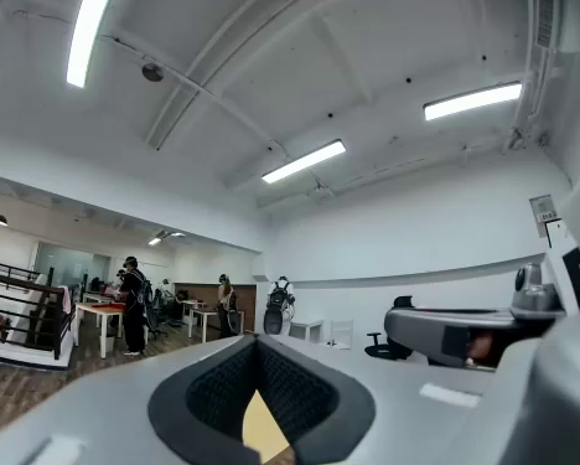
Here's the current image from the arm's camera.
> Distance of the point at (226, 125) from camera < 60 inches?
No
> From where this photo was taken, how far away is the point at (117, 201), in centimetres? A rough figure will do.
197 centimetres
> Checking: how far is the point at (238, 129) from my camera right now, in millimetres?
2658 millimetres
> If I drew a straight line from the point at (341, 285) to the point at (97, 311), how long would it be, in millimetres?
4192 millimetres
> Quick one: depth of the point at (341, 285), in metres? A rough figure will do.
3.45 metres
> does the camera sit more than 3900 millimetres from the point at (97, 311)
No
